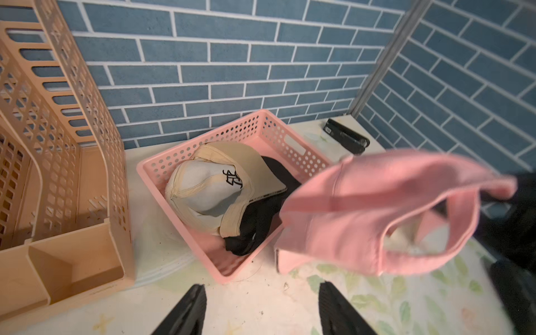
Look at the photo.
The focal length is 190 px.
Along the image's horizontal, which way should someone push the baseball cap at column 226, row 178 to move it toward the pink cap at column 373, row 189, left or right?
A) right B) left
A)
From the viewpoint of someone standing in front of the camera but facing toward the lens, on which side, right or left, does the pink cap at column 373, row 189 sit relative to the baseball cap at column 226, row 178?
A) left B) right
A)
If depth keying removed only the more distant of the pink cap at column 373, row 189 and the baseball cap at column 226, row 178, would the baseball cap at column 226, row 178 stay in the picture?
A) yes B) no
B)
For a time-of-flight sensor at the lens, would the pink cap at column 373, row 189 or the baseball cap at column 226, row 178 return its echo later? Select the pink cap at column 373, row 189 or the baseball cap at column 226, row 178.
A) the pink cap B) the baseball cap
B)
